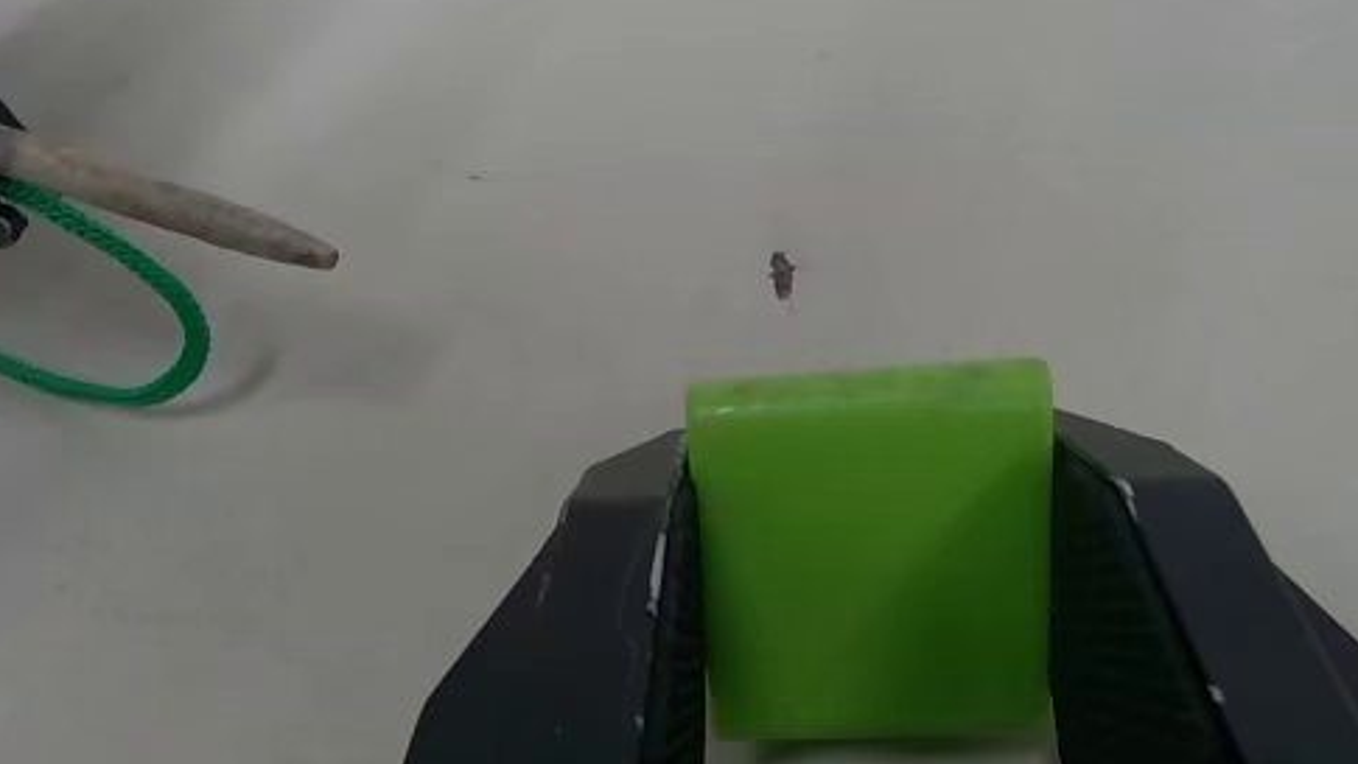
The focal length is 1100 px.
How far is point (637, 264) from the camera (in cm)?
13.1
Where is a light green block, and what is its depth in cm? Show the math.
Location: (872, 502)
Endpoints: (870, 373), (870, 737)
Apparent size = 737 − 373 = 364 px
Real size ≈ 3.1 cm
Distance = focal length × real size / apparent size = 1100 × 3.1 / 364 = 9.4 cm
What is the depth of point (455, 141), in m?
0.15
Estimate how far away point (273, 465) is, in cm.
11.8
